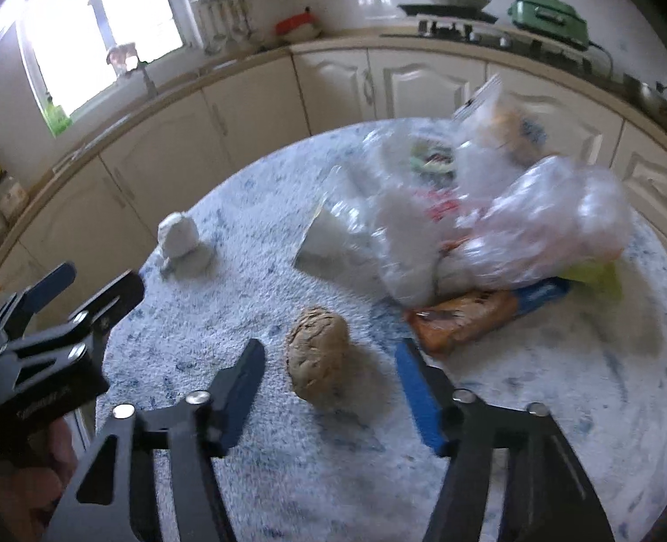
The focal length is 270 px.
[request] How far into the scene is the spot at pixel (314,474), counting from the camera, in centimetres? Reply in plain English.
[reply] The range from the camera to the spot at pixel (314,474) is 9.6 cm.
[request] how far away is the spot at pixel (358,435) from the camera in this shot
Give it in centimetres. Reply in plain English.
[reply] The depth of the spot at pixel (358,435) is 10.6 cm.
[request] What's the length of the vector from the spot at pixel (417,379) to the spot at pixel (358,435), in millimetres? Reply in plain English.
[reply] The distance from the spot at pixel (417,379) to the spot at pixel (358,435) is 46 mm.
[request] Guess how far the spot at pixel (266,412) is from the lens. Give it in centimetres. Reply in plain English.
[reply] The spot at pixel (266,412) is at a depth of 11.8 cm.
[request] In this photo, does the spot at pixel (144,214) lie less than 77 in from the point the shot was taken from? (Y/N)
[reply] Y
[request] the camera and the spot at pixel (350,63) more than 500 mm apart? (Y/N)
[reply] Y
